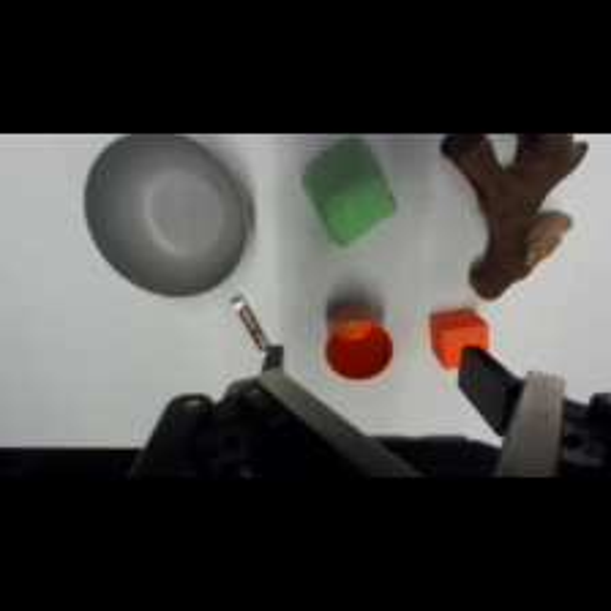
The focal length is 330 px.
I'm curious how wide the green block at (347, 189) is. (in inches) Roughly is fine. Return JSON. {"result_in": 3}
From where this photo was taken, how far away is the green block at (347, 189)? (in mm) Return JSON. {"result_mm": 353}
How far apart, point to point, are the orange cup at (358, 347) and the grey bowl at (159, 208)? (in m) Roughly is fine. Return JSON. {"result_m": 0.30}
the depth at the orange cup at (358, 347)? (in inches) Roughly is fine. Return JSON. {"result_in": 17}
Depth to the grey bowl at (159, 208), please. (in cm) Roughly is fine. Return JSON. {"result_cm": 40}
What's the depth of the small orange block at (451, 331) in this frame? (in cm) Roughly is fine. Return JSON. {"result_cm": 40}
